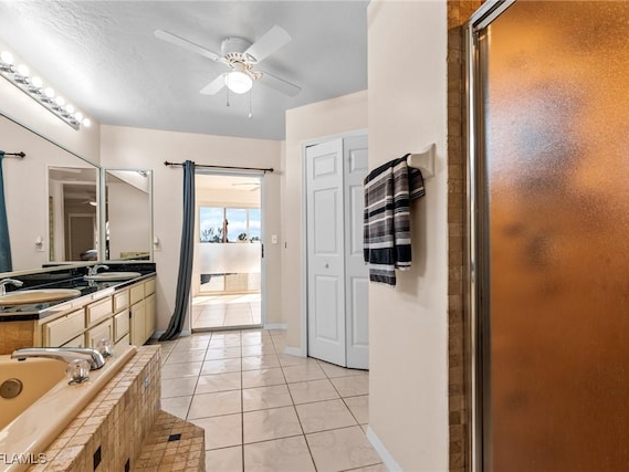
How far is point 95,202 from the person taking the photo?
11.5ft

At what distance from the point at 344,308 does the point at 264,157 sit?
96.1 inches

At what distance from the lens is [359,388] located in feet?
7.92

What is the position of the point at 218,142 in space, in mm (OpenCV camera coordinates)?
(-1250, -1229, 4063)

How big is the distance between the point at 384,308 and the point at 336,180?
1553mm

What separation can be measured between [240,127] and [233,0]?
2.05 metres

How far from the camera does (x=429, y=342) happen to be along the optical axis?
1.25m

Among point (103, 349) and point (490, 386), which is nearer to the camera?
point (490, 386)

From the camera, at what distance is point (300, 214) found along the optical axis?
10.6 feet

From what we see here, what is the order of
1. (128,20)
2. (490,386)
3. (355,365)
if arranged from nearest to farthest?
(490,386) → (128,20) → (355,365)

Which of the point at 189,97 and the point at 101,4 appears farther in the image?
the point at 189,97

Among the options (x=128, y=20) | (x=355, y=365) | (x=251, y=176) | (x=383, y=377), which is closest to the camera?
(x=383, y=377)

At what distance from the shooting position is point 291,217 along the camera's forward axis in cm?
329

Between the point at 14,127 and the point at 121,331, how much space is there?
1707 mm

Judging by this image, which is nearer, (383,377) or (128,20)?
(383,377)

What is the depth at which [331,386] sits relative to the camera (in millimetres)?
2461

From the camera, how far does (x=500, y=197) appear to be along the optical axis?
1.04 metres

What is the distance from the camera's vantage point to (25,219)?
2.30m

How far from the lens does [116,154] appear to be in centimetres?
375

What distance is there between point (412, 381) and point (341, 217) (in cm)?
171

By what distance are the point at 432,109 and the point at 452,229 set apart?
19.6 inches

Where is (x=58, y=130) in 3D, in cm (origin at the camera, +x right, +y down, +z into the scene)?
(-230, -94, 284)

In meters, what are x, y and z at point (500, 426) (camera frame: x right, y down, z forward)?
(0.65, 0.66, 1.05)
